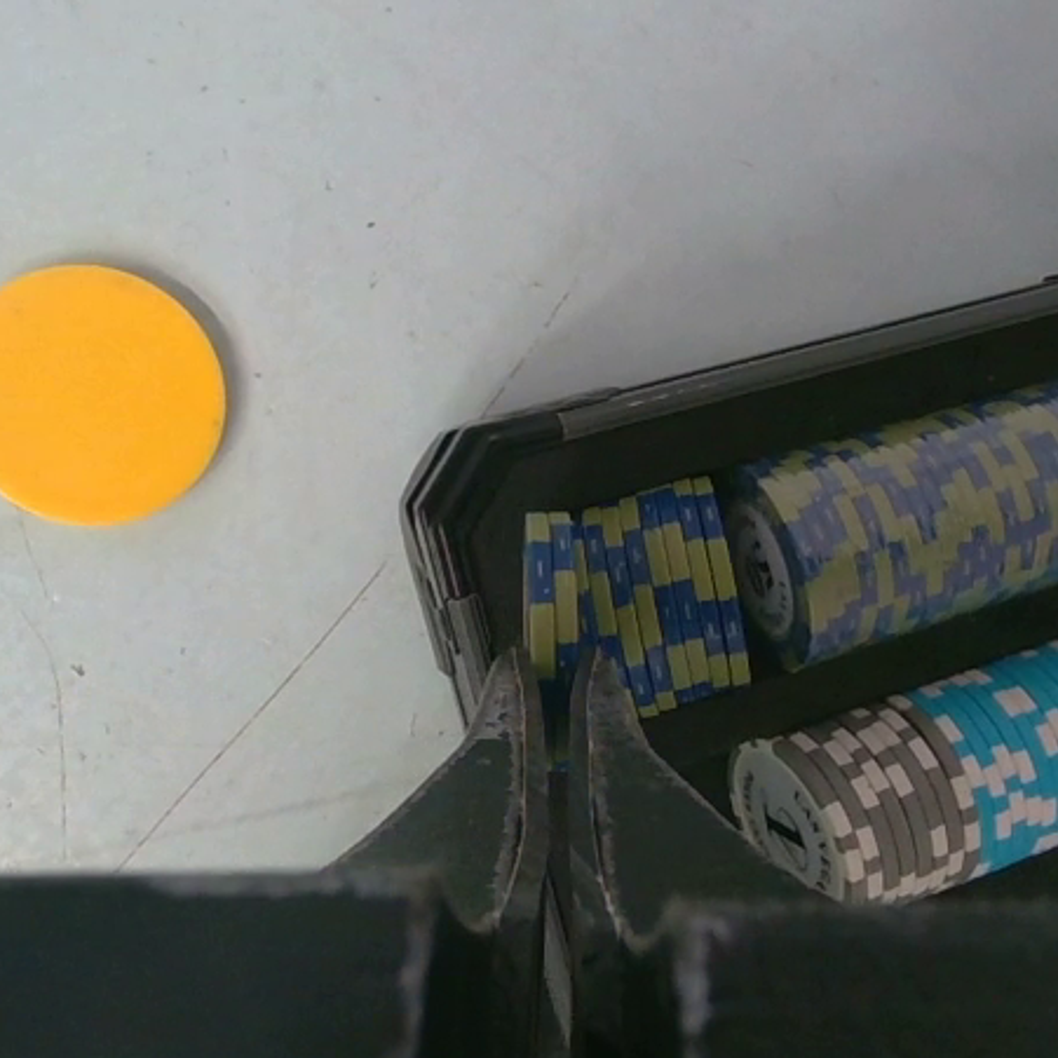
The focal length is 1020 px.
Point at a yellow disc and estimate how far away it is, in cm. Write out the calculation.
Location: (87, 397)
Edge pixels: (28, 509), (144, 279)
Apparent span = sqrt((144 - 28)**2 + (509 - 279)**2) = 258 px
True span ~ 5.0 cm
Distance = focal length * true span / apparent span = 1020 * 5.0 / 258 = 19.8 cm
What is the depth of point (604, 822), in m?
0.087
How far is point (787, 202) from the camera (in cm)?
23.1
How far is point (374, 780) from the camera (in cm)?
22.3
